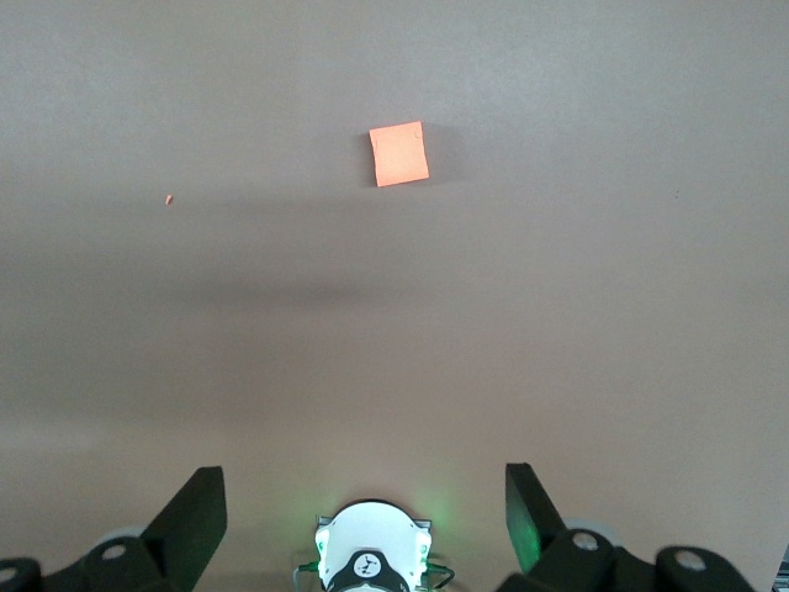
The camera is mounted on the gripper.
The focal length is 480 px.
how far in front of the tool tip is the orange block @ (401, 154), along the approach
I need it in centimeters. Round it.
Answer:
Roughly 40 cm.
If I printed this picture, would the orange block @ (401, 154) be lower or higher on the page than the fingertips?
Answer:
In the picture, the orange block @ (401, 154) appears higher than the fingertips.
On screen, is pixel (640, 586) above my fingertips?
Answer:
No.
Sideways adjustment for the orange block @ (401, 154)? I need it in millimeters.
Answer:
19 mm right, more or less.
